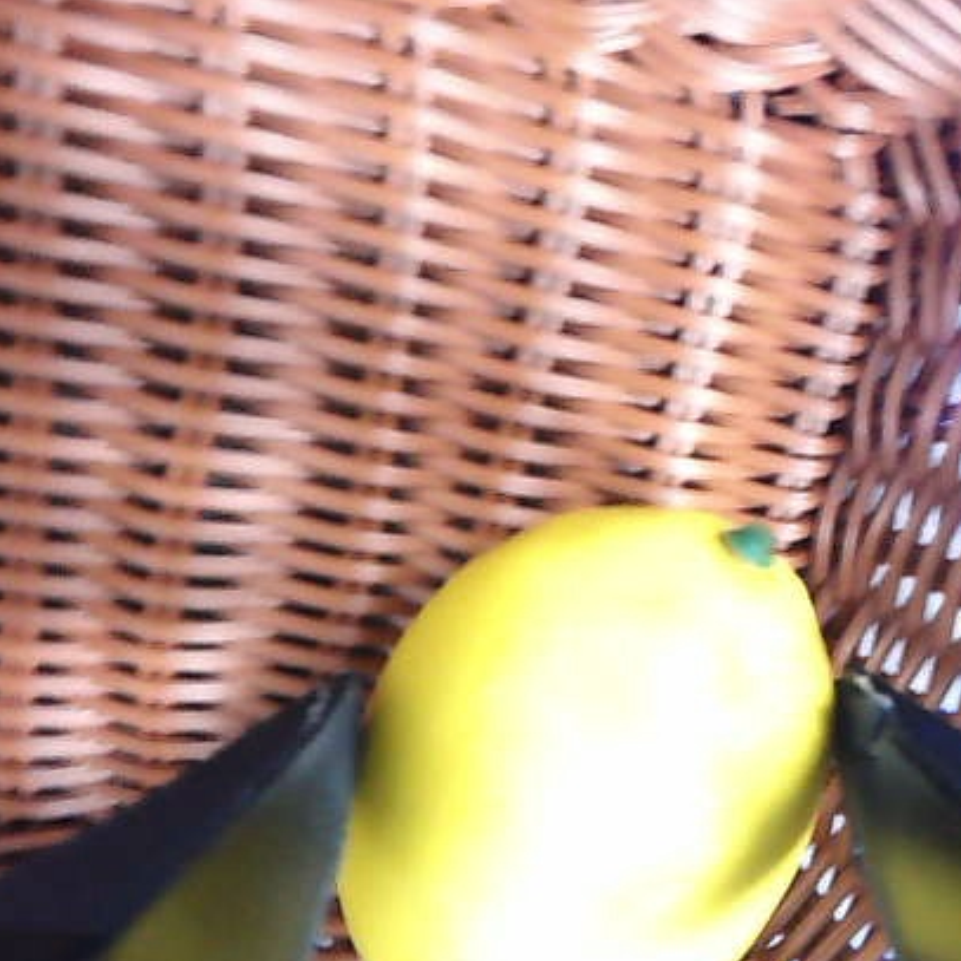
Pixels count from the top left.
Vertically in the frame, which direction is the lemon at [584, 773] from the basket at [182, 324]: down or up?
down
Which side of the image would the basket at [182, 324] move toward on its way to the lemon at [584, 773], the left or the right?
right
